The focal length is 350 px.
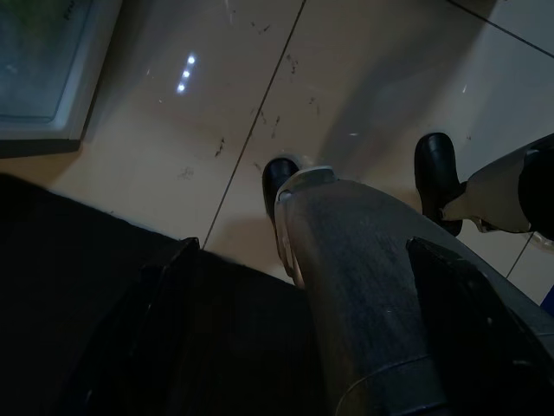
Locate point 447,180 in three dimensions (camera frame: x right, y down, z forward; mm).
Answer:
(281, -50, 567)

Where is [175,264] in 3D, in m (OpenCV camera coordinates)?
(-0.027, 0.014, 0.092)

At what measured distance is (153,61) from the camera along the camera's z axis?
54.6 cm

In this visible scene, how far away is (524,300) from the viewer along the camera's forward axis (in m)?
0.11

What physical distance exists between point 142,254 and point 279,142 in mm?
300

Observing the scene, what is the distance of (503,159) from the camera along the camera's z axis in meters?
0.39

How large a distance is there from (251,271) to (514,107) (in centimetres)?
56.1

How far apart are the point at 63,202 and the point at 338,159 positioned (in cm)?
48.3

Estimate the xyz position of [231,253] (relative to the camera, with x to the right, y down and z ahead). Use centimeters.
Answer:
(-8.3, 7.8, 63.6)

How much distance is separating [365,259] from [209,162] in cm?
49.5

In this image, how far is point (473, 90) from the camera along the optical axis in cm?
59.6

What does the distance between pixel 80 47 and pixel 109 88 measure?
0.363ft

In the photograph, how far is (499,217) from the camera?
0.39m

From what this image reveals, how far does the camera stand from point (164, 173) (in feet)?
1.96

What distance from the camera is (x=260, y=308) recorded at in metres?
0.59

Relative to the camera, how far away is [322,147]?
604 millimetres

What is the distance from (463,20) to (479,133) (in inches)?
7.57

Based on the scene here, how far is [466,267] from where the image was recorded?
8.7 cm
